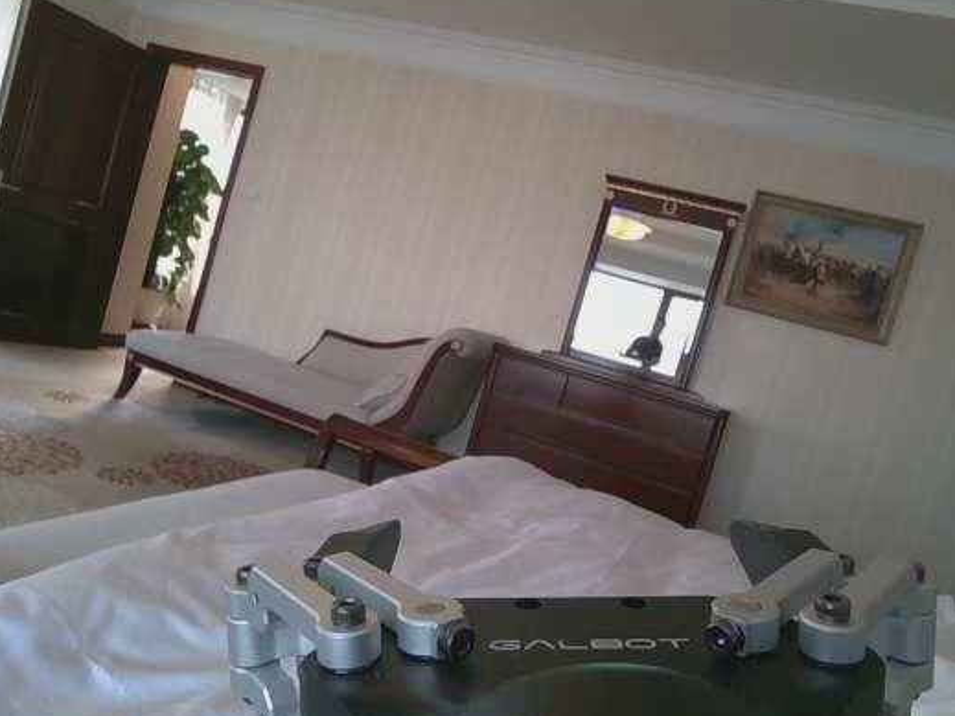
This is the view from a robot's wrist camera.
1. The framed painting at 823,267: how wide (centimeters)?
78.3 centimeters
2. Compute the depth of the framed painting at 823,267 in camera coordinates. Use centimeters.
354.3 centimeters
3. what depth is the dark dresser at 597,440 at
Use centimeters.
335.2 centimeters
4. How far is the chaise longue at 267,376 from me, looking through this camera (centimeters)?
366.3 centimeters
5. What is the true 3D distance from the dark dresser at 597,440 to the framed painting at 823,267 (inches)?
55.6 inches
